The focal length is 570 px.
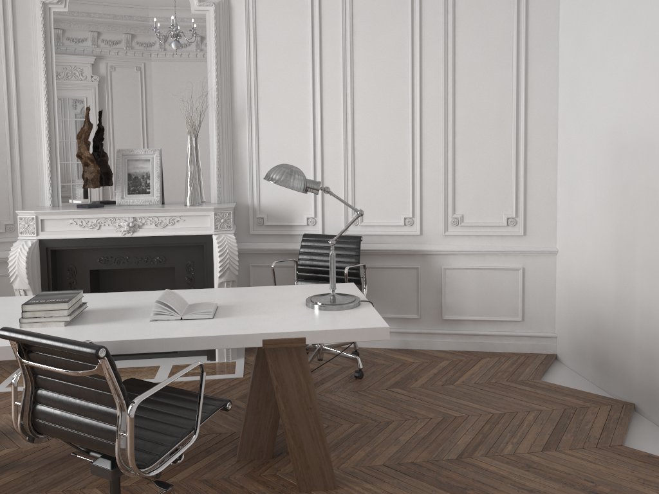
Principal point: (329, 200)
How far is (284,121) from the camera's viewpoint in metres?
4.45

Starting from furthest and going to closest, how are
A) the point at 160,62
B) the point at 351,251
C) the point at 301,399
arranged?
the point at 160,62
the point at 351,251
the point at 301,399

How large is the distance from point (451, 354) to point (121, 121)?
3064 millimetres

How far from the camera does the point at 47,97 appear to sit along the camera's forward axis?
424 cm

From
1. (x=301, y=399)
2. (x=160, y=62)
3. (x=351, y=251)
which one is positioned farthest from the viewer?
(x=160, y=62)

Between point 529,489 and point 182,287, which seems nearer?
point 529,489

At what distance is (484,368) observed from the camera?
396cm

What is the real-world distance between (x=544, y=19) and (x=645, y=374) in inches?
97.3

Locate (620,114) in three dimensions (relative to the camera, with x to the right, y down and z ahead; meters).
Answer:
(1.76, -0.52, 3.44)

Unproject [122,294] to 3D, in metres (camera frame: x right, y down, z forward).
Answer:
(-1.12, 0.51, 3.09)

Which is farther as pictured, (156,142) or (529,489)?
(156,142)

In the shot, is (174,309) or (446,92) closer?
(174,309)

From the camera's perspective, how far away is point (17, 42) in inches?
167

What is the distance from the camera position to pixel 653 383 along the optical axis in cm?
320

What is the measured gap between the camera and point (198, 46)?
4.39 meters

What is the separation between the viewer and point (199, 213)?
4.10 m

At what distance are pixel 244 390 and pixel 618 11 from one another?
329 centimetres

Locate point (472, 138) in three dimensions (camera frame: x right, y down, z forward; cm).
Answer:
(106, -46, 425)

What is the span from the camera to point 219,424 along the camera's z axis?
10.4 ft

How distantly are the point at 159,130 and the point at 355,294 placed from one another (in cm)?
226

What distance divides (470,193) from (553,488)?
2.21 metres

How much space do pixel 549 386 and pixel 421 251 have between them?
4.19 feet

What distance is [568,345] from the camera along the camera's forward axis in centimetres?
407
